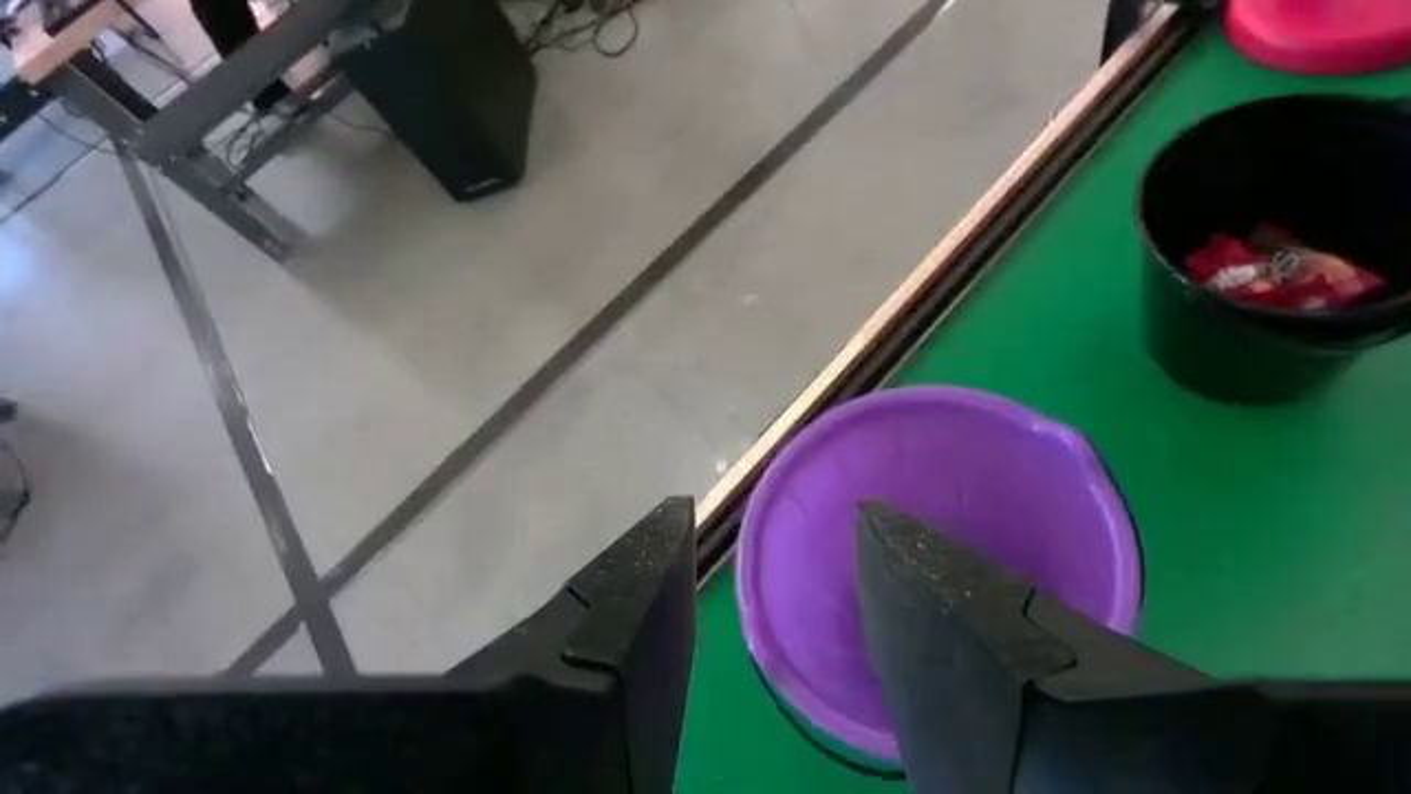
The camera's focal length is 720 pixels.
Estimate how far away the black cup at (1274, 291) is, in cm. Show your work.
Real span ≈ 16.7 cm
Opposite edges: (1274, 98), (1274, 402)
Span in pixels = 402 − 98 = 304 px
Distance = focal length × real span / span in pixels = 720 × 16.7 / 304 = 39.6 cm
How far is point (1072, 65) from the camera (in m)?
1.736
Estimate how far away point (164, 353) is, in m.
2.593
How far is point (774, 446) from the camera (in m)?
0.507
